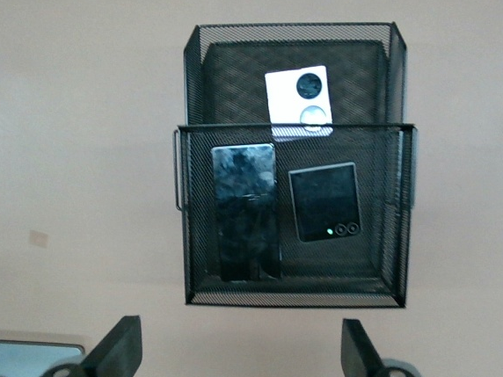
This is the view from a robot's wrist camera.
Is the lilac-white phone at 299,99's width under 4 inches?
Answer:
yes
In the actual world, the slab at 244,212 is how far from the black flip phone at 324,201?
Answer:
3.8 inches
